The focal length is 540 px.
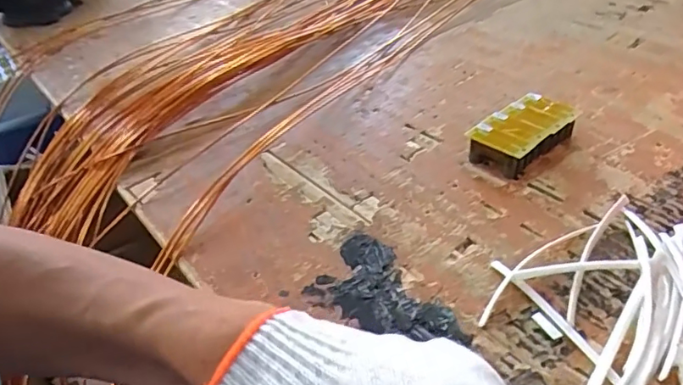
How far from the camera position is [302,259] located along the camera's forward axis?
525 mm

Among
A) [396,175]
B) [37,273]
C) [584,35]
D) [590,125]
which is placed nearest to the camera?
[37,273]

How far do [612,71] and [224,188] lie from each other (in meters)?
0.59

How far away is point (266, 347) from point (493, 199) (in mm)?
416

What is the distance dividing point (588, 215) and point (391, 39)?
52.2 centimetres

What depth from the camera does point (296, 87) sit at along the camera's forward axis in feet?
2.53

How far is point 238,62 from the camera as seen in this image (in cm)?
81.5

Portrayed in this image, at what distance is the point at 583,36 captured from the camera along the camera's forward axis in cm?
89.6

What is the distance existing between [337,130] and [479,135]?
18.5 centimetres

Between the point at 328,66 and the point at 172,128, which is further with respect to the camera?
the point at 328,66

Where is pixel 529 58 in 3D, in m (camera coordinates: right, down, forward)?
(0.291, -0.207, 0.831)

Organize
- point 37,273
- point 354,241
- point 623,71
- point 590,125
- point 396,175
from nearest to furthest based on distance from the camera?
point 37,273 → point 354,241 → point 396,175 → point 590,125 → point 623,71

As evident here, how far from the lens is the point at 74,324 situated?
0.804ft

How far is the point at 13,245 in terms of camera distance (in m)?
0.27

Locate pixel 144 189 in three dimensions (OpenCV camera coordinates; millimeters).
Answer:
(-232, -3, 630)

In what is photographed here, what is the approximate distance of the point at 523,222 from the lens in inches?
21.22

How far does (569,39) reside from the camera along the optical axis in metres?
0.88

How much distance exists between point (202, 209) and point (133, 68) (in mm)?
395

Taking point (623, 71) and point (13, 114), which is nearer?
point (623, 71)

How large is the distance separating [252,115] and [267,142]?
3.18 inches

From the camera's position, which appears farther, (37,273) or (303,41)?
(303,41)

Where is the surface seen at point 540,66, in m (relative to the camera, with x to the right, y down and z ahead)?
(0.300, -0.190, 0.808)

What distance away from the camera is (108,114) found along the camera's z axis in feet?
2.60
